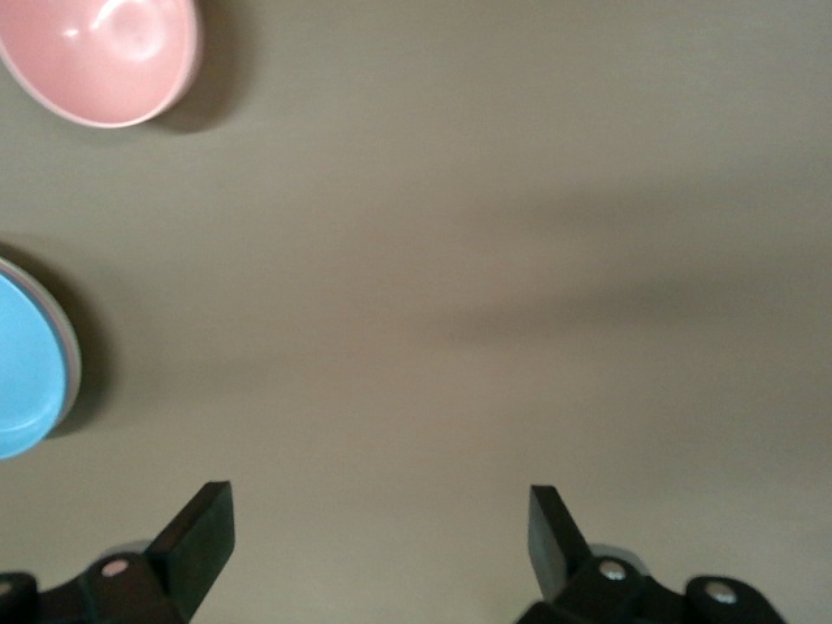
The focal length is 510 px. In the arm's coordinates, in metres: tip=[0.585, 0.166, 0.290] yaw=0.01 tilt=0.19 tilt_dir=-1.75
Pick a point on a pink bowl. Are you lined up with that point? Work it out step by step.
Pink bowl: at (98, 53)
Spot straight below the gripper: (414, 281)
Error right in the image ~ -0.238 m
Error up in the image ~ 0.183 m
Image right, in the arm's axes = (cos(yaw), sin(yaw)) = (cos(0.01), sin(0.01)) = (1.000, 0.010)
Image up, in the arm's axes = (-sin(yaw), cos(yaw)) = (-0.010, 1.000)
Move = error right * image right + error up * image up = -0.238 * (1.000, 0.010) + 0.183 * (-0.010, 1.000) = (-0.240, 0.181) m
New position = tip + move = (0.585, 0.166) + (-0.240, 0.181) = (0.345, 0.347) m
Length of the move = sqrt((-0.240)**2 + 0.181**2) = 0.301 m
Lined up (within 0.02 m)? 0.301 >= 0.02, so no
